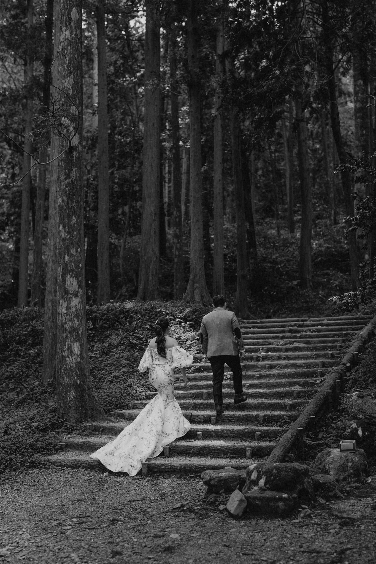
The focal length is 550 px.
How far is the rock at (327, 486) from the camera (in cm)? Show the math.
Opposite edges: (311, 476), (340, 495)
Real size ≈ 34.9 cm
Apparent size = √((340 - 311)² + (495 - 476)²) = 35 px
Distance = focal length × real size / apparent size = 550 × 34.9 / 35 = 548.4 cm
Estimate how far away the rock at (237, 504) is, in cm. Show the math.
Opposite edges: (242, 493), (231, 514)
Real size ≈ 22.1 cm
Apparent size = √((242 - 231)² + (514 - 493)²) = 24 px
Distance = focal length × real size / apparent size = 550 × 22.1 / 24 = 506.5 cm
